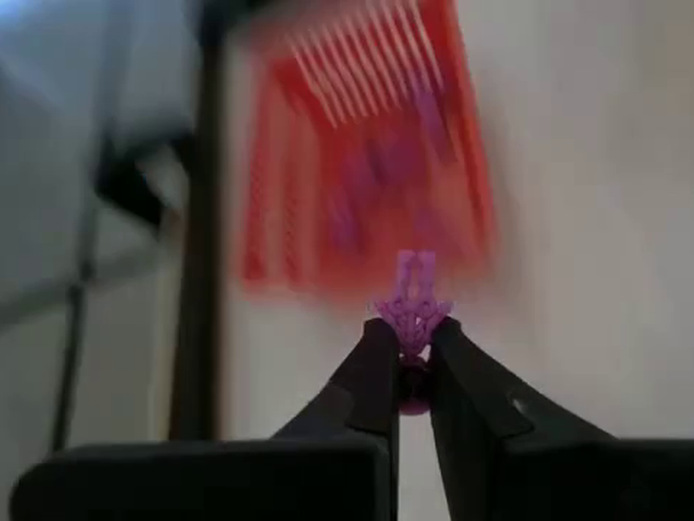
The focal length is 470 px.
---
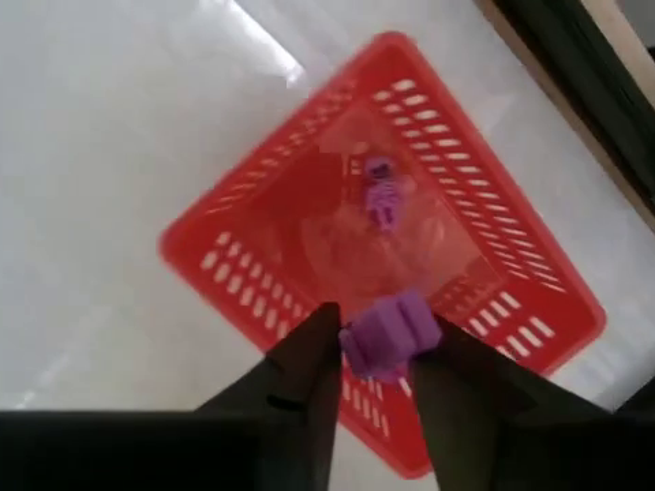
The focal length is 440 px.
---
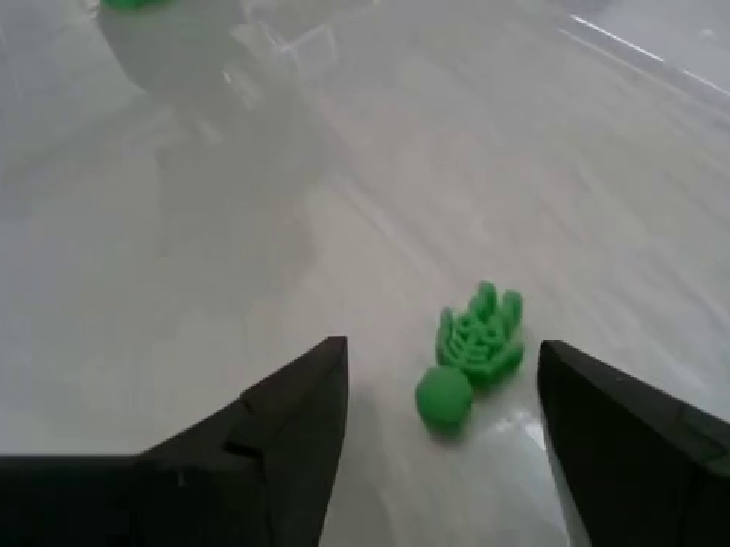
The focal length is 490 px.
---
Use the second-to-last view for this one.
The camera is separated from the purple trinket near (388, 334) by eight centimetres.
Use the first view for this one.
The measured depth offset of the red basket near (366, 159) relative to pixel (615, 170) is seven centimetres.
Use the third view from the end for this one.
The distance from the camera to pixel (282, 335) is twenty-five centimetres.
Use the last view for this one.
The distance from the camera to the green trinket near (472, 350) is twelve centimetres.
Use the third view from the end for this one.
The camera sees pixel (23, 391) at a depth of one hundred nineteen centimetres.
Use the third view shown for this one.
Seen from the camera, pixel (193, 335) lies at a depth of fifteen centimetres.
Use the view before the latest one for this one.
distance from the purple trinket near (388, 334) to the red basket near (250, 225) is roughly fourteen centimetres
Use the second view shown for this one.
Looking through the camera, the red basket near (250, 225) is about twenty-two centimetres away.
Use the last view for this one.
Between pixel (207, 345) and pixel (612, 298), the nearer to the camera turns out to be pixel (612, 298).
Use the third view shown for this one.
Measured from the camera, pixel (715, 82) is sixteen centimetres away.
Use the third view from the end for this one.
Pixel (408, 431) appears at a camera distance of twenty centimetres.
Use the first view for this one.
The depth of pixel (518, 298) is twenty centimetres.
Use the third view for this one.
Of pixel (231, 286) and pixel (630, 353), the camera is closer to pixel (630, 353).
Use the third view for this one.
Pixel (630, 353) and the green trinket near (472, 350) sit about four centimetres from each other.
